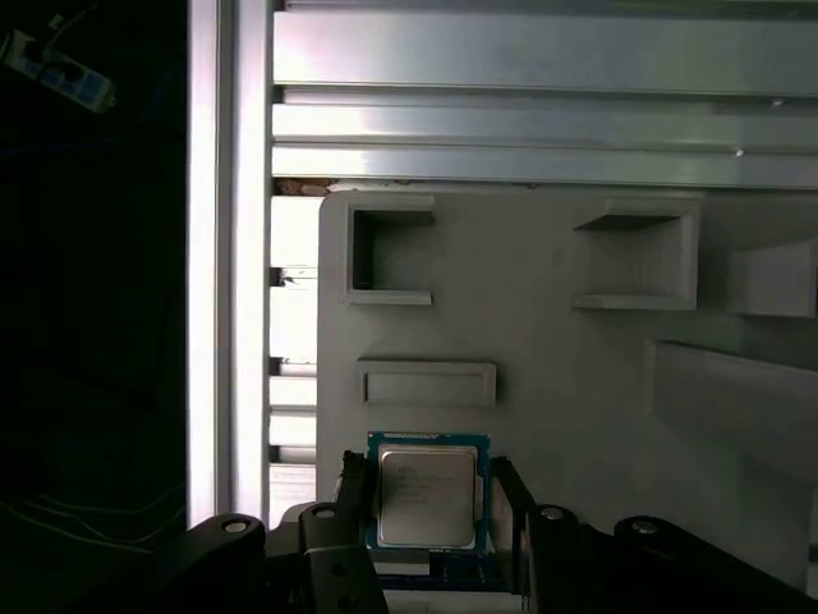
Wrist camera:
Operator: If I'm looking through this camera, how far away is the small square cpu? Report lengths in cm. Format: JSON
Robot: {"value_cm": 15}
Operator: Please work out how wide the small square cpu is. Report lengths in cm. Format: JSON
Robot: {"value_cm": 3}
